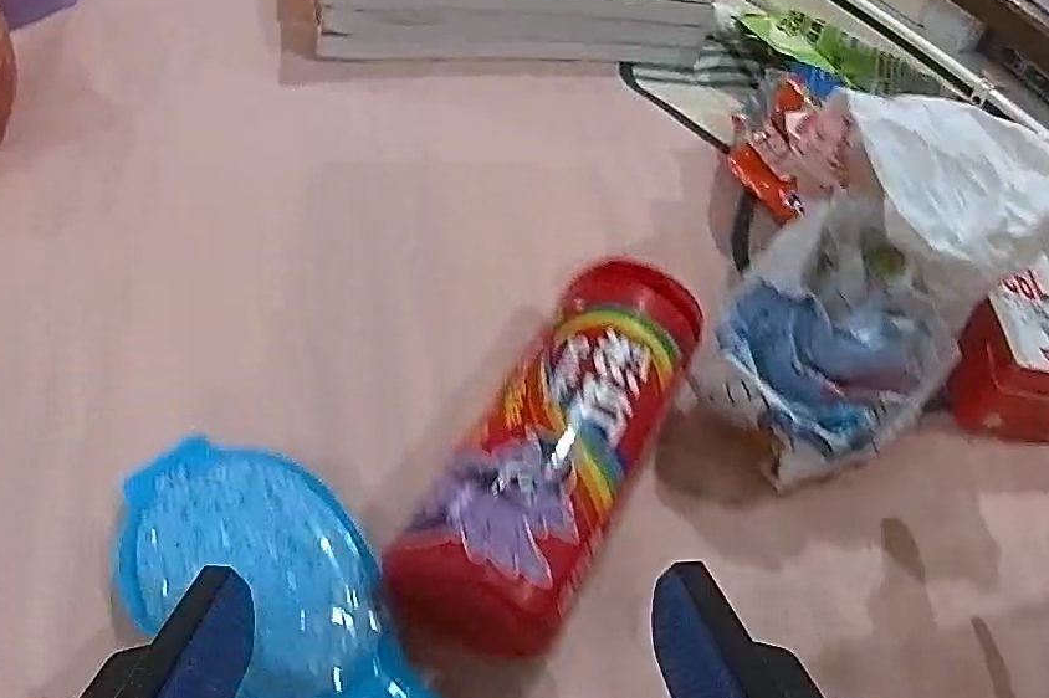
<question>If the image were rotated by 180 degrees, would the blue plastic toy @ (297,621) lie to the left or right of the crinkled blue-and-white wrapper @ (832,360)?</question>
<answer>Right</answer>
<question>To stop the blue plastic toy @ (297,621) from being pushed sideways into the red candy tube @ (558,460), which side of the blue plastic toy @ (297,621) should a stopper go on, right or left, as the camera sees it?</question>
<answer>Right</answer>
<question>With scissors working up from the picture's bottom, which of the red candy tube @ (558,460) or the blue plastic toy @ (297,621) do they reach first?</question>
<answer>The blue plastic toy</answer>
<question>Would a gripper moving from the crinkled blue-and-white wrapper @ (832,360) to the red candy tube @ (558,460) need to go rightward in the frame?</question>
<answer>No</answer>
